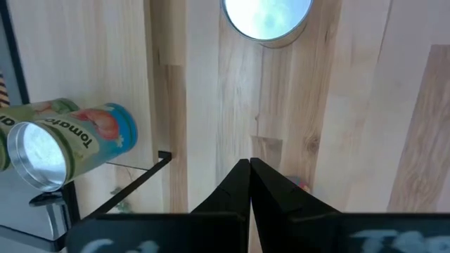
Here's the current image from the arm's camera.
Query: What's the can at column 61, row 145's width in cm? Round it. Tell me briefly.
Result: Close to 6 centimetres.
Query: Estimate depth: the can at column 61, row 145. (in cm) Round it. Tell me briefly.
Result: About 20 centimetres from the camera.
